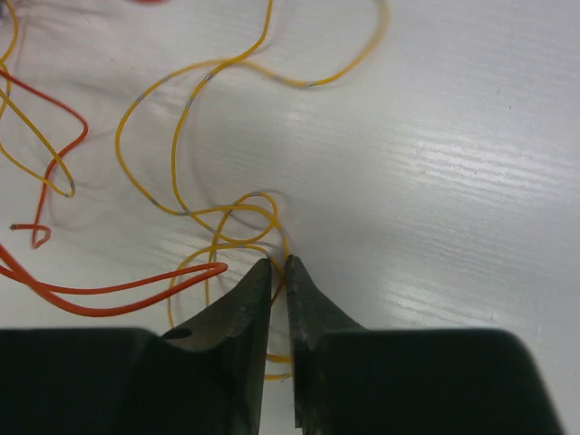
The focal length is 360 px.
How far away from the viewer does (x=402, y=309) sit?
5.72 inches

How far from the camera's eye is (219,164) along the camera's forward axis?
0.493 ft

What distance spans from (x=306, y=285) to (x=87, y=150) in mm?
120

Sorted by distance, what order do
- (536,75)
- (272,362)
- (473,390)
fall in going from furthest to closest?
(272,362) → (536,75) → (473,390)

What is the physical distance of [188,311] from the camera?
160 mm

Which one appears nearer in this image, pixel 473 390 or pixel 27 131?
pixel 473 390

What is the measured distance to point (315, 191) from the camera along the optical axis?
145mm

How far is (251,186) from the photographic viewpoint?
14.9 centimetres

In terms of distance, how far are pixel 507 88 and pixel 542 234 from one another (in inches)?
2.21

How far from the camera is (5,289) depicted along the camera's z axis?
0.174 m

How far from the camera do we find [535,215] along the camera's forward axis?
134mm

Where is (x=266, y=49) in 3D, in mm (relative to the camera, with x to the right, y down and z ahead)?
(-10, -68, 142)

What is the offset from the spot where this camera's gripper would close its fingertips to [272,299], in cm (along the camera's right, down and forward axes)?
(-0.3, 1.5, 0.3)

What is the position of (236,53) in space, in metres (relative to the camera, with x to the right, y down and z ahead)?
(-0.022, -0.067, 0.144)

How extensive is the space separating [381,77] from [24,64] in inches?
6.16

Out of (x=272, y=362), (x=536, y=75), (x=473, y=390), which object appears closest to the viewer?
(x=473, y=390)

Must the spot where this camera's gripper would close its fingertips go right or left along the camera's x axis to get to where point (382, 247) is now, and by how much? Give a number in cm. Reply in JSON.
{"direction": "right", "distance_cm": 4.2}

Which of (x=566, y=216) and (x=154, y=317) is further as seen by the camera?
(x=154, y=317)

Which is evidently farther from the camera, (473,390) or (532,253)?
(532,253)

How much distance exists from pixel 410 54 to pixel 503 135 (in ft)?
0.151

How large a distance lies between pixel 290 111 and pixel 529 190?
96 mm

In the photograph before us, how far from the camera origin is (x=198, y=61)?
0.147m

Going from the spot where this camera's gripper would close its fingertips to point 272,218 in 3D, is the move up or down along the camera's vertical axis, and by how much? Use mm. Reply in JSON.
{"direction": "up", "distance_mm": 20}

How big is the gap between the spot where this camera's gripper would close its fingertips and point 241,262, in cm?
1.7

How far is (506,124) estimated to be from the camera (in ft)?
0.432

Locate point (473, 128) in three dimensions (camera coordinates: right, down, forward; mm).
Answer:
(68, -34, 134)
